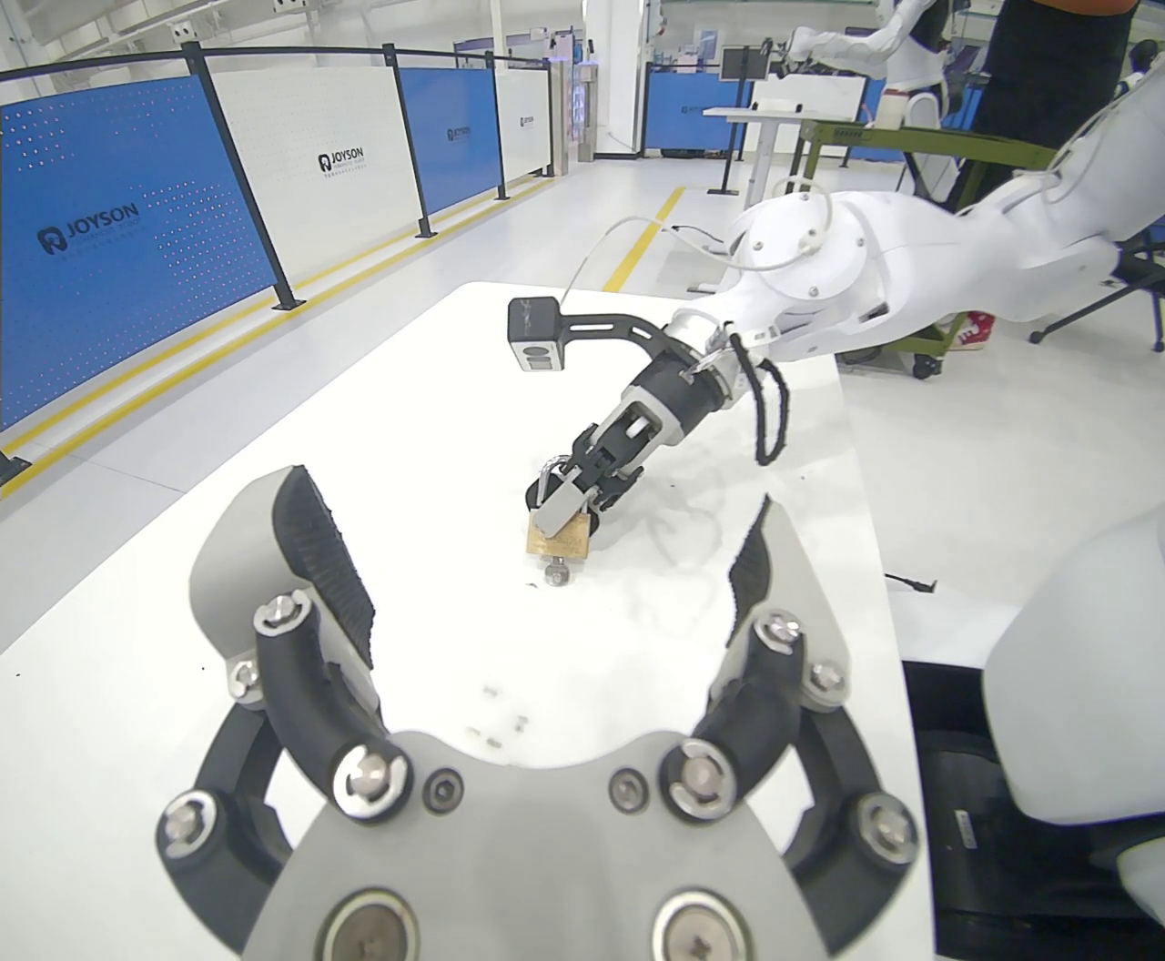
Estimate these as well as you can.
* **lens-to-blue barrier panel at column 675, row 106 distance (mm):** 4614
